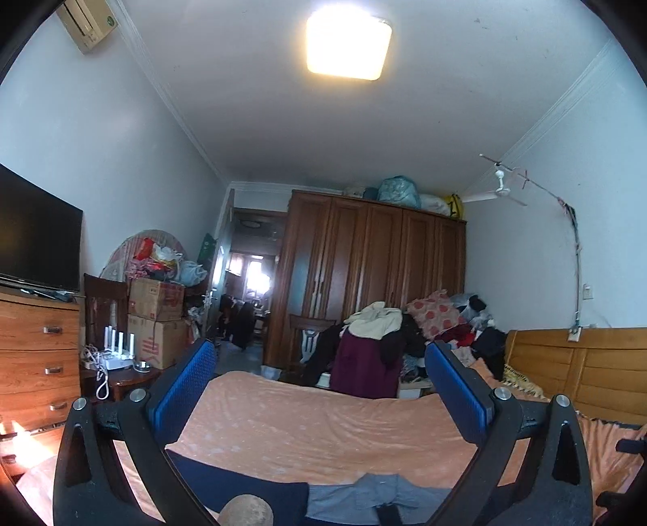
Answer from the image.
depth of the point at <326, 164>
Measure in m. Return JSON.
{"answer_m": 2.436}
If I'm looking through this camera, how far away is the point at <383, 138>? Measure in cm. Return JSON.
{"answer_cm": 187.7}
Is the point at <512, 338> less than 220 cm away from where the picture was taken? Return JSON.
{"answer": true}
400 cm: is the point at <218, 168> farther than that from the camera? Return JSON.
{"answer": false}
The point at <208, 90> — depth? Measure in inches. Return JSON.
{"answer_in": 54.4}
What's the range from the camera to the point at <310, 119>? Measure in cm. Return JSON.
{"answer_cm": 176.0}
